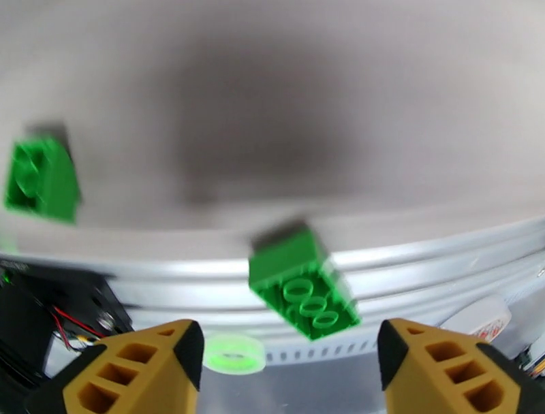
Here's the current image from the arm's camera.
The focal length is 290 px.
How far ahead of your fingertips is the green brick at column 293, row 276, counting only the way the gripper faces (centimetres)?
3 centimetres.

